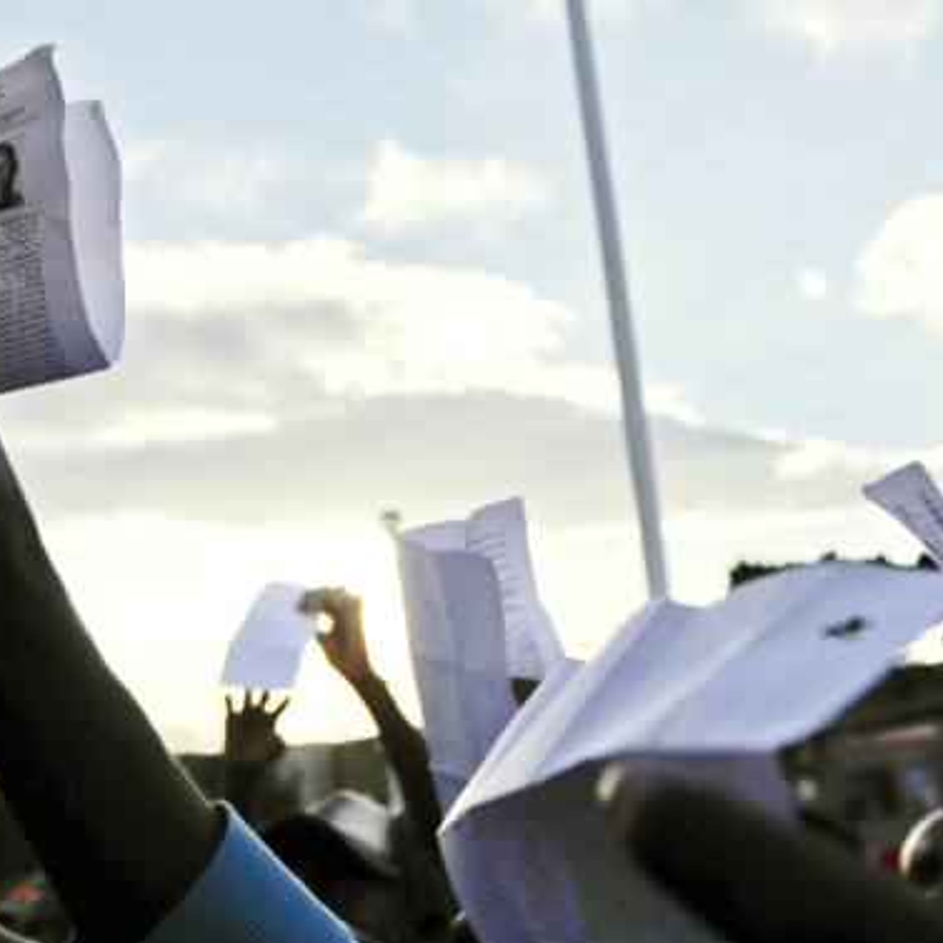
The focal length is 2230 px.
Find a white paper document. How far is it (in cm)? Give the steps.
Pixel: (11, 236)
Opposite edges: (3, 391), (23, 58)
Span in pixels = √((23 − 3)² + (391 − 58)²) = 334 px
Actual span ≈ 17.0 cm
Distance = focal length × actual span ÷ span in pixels = 2230 × 17.0 ÷ 334 = 113.5 cm
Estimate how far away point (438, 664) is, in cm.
161.3
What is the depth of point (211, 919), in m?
1.163
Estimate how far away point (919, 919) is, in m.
0.894
